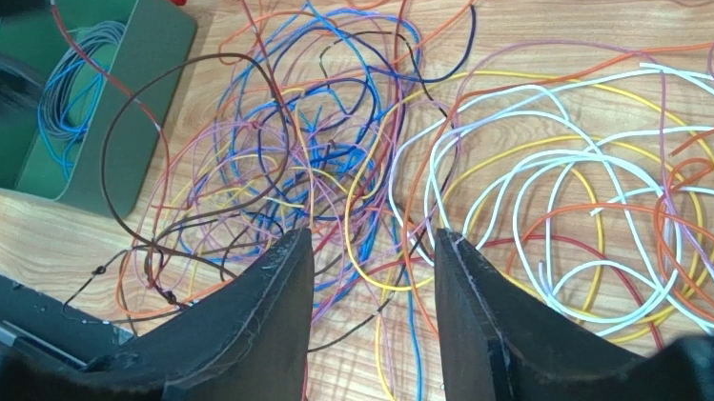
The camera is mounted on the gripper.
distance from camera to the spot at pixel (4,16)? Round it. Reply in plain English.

Around 10 inches.

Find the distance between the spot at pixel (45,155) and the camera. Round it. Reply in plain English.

The spot at pixel (45,155) sits about 23 inches away.

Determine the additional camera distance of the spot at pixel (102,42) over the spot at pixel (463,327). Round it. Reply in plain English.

Roughly 19 inches.

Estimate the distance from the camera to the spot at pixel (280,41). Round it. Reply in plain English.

It's about 18 inches away.

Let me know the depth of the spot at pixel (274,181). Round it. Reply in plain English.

About 16 inches from the camera.

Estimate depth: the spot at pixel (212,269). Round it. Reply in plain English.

The camera is 16 inches from the spot at pixel (212,269).

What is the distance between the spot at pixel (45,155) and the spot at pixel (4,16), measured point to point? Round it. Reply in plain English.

About 14 inches apart.

